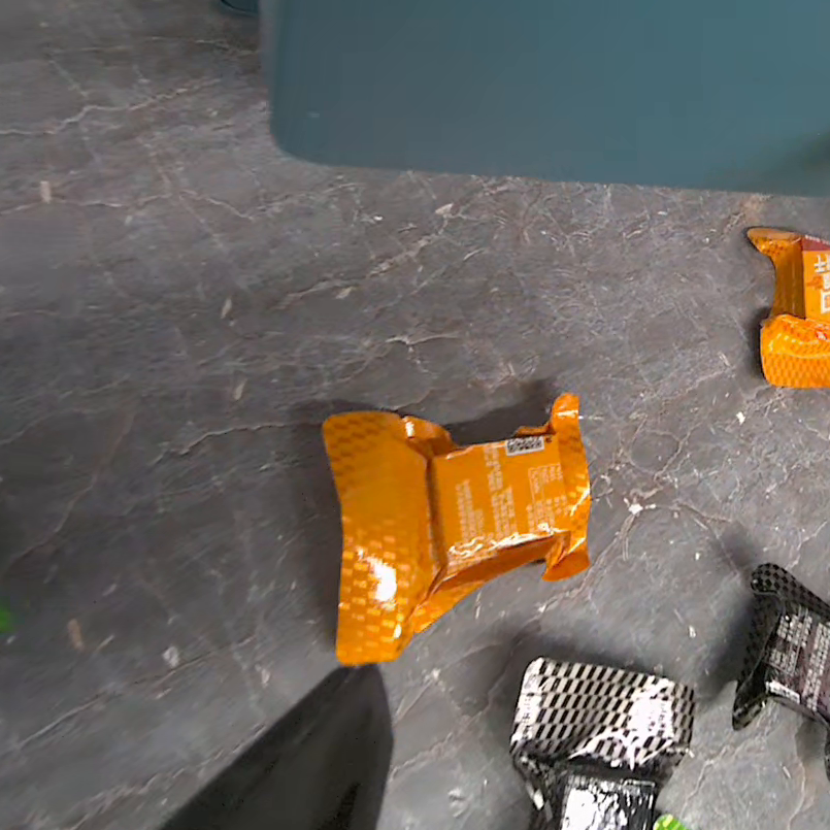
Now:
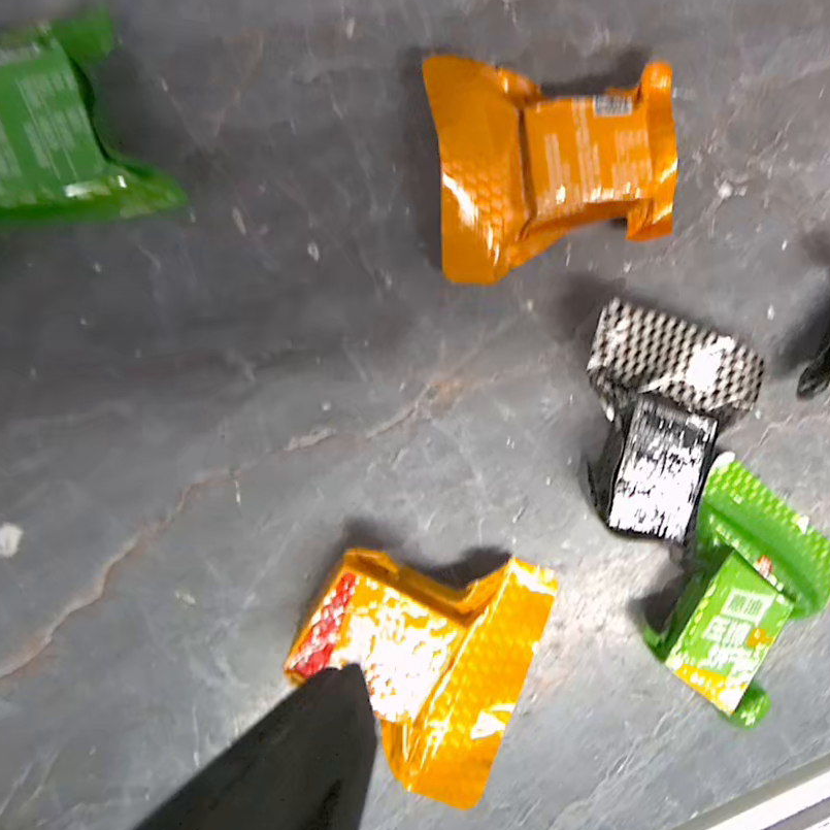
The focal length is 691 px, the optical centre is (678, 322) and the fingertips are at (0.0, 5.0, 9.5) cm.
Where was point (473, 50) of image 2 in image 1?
[375, 397]
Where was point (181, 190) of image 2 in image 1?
[3, 609]
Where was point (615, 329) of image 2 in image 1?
[539, 692]
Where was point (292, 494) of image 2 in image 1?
out of view
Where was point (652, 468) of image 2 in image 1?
out of view
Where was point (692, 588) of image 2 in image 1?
out of view
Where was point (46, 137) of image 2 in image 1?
out of view
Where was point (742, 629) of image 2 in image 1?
out of view
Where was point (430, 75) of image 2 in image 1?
[332, 435]
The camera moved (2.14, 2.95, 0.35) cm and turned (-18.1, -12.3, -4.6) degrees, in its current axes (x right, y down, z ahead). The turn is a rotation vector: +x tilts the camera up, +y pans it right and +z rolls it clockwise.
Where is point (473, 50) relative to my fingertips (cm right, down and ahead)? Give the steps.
Match in image 1: (375, 397)
Lens distortion: small, but non-square pixels can throw off triangulation
Depth ≈ 23.4 cm
Right of the camera ≈ -7.0 cm
Down from the camera ≈ -8.6 cm
Offset = (right, down, depth) - fingertips = (-7.0, -8.6, 23.4) - (0.0, 5.0, 9.5) = (-7.0, -13.6, 13.9) cm
Between the fingers? no
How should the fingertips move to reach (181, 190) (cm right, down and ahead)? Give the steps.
Match in image 1: (3, 609)
Lens distortion: small, but non-square pixels can throw off triangulation
Depth ≈ 19.8 cm
Right of the camera ≈ -14.3 cm
Down from the camera ≈ -3.5 cm
Offset = (right, down, depth) - fingertips = (-14.3, -3.5, 19.8) - (0.0, 5.0, 9.5) = (-14.3, -8.5, 10.3) cm
Between the fingers? no
